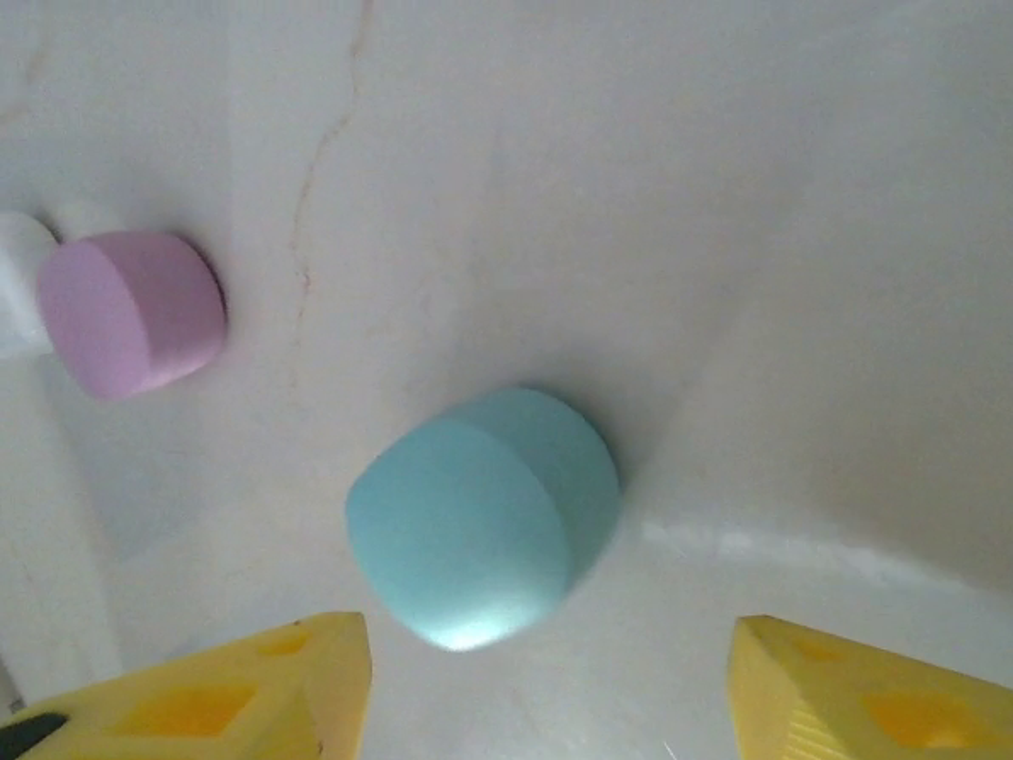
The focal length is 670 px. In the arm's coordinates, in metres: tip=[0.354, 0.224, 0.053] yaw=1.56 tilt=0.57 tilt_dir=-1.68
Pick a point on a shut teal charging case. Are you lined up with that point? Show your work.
Shut teal charging case: at (485, 536)
Going straight down, the gripper lands at: (656, 526)
Offset right in the picture ≈ -0.013 m
Offset up in the picture ≈ 0.012 m
Picture right, in the arm's axes = (cos(yaw), sin(yaw)) = (cos(1.56), sin(1.56)) = (0.011, 1.000)
Picture up, in the arm's axes = (-sin(yaw), cos(yaw)) = (-1.000, 0.011)
Move = offset right * picture right + offset up * picture up = -0.013 * (0.011, 1.000) + 0.012 * (-1.000, 0.011) = (-0.012, -0.013) m
Target = tip + move = (0.354, 0.224) + (-0.012, -0.013) = (0.342, 0.211) m
Length of the move = sqrt((-0.012)^2 + (-0.013)^2) = 0.018 m
Lined up (within 0.02 m)? 0.018 < 0.02, so yes
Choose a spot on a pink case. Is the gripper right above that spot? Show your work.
Pink case: at (135, 313)
Going straight down, the gripper lands at: (656, 526)
Offset right in the picture ≈ -0.123 m
Offset up in the picture ≈ 0.028 m
Picture right, in the arm's axes = (cos(yaw), sin(yaw)) = (cos(1.56), sin(1.56)) = (0.011, 1.000)
Picture up, in the arm's axes = (-sin(yaw), cos(yaw)) = (-1.000, 0.011)
Move = offset right * picture right + offset up * picture up = -0.123 * (0.011, 1.000) + 0.028 * (-1.000, 0.011) = (-0.029, -0.123) m
Target = tip + move = (0.354, 0.224) + (-0.029, -0.123) = (0.325, 0.101) m
Length of the move = sqrt((-0.029)^2 + (-0.123)^2) = 0.126 m
Lined up (within 0.02 m)? 0.126 >= 0.02, so no
